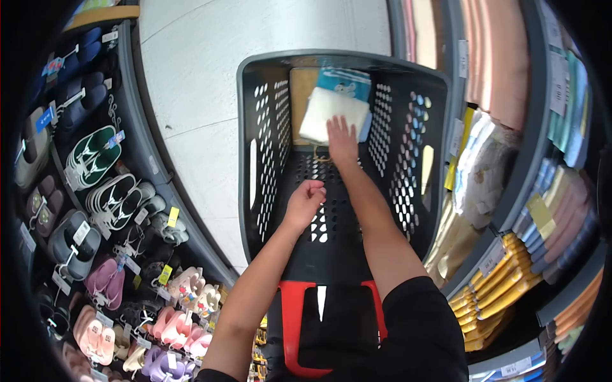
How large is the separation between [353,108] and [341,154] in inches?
6.50

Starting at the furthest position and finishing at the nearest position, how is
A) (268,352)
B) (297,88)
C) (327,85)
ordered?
(297,88) → (327,85) → (268,352)

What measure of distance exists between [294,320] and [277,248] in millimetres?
165

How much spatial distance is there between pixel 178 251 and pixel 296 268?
1162 mm

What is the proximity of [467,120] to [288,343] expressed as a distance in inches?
25.61

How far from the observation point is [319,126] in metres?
0.605

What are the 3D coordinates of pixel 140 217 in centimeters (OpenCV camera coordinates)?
(-100.5, 12.4, 80.0)

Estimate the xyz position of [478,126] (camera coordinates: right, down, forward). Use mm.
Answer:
(363, -153, 295)

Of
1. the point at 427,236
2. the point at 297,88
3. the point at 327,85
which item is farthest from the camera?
the point at 297,88

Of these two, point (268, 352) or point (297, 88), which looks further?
point (297, 88)

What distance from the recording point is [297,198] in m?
0.403

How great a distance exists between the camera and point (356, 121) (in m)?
0.588

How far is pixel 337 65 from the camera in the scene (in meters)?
0.545

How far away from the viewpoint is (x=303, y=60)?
1.780 feet

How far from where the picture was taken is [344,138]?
0.573 metres

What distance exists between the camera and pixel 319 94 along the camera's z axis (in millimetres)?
553

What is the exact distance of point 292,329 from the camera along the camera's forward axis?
0.334m

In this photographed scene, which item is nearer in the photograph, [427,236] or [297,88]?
[427,236]

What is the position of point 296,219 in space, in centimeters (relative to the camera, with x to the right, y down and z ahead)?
(-3.4, 4.7, 38.0)

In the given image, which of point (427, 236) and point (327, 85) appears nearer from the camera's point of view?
point (427, 236)

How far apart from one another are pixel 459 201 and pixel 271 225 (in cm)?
52.3

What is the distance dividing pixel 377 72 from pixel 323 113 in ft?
0.867

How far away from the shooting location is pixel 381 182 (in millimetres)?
632
